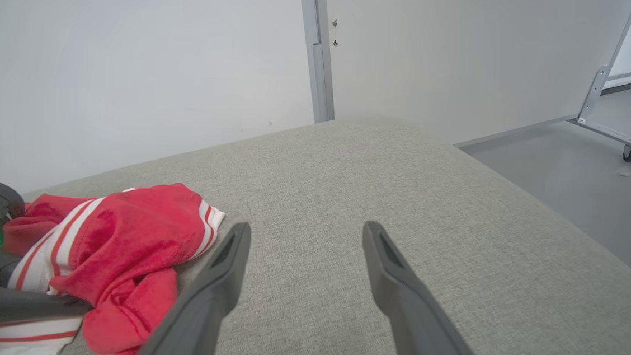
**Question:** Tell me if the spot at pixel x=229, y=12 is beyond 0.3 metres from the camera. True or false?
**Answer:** True

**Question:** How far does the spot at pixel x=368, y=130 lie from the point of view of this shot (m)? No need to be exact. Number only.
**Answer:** 0.42

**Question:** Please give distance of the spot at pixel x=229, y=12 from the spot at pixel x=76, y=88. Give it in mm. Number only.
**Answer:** 301

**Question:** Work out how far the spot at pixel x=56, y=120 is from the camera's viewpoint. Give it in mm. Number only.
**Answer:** 460

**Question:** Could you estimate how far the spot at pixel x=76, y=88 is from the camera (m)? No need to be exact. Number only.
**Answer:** 0.45

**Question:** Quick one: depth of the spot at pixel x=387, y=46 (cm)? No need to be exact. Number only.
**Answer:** 66

